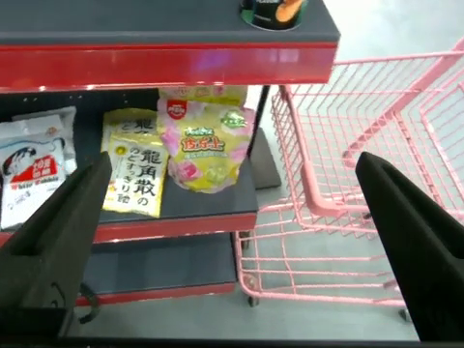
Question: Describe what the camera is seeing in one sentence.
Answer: Colorful snack or candy packets sit on a dark shelf with red edges, next to a pink wire cart, with dark gripper fingers in the foreground.

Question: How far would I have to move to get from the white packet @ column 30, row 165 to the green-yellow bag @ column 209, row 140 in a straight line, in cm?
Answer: 36.8

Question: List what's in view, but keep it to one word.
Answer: Groceries

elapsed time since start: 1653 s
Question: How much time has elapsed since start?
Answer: 1653 s have elapsed since start.

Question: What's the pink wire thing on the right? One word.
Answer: basket

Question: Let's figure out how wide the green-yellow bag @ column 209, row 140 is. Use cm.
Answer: 15.8

